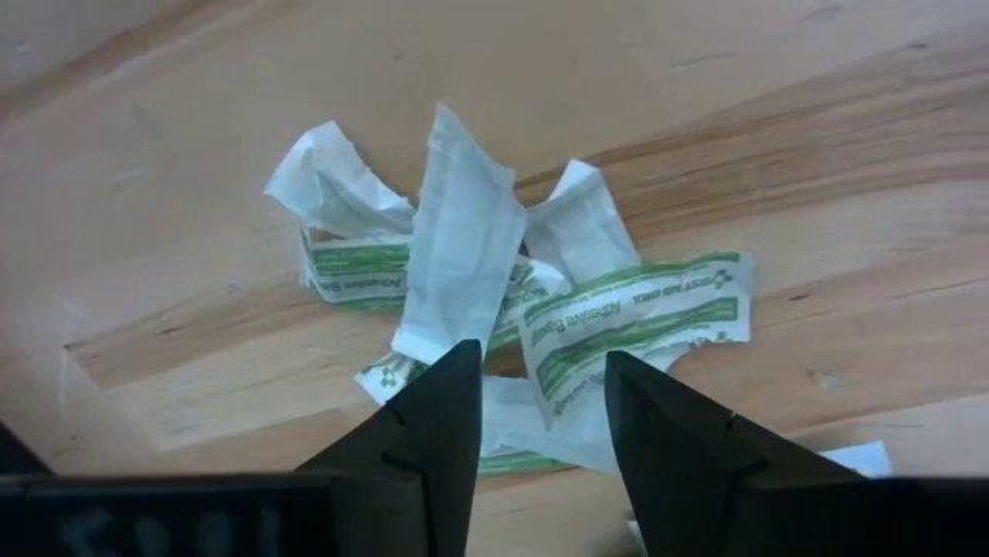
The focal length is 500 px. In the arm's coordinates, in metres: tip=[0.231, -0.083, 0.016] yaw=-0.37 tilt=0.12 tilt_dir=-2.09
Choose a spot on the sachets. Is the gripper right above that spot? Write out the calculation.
Sachets: at (634, 316)
Going straight down, the gripper lands at: (543, 354)
Error right in the picture ≈ 0.020 m
Error up in the picture ≈ 0.009 m
Picture right, in the arm's axes = (cos(yaw), sin(yaw)) = (cos(-0.37), sin(-0.37)) = (0.932, -0.362)
Picture up, in the arm's axes = (-sin(yaw), cos(yaw)) = (0.362, 0.932)
Move = error right × picture right + error up × picture up = 0.020 × (0.932, -0.362) + 0.009 × (0.362, 0.932) = (0.022, 0.001) m
Goal = tip + move = (0.231, -0.083) + (0.022, 0.001) = (0.253, -0.082) m
Distance to move = √(0.022² + 0.001²) = 0.022 m
Lined up (within 0.02 m)? 0.022 ≥ 0.02, so no
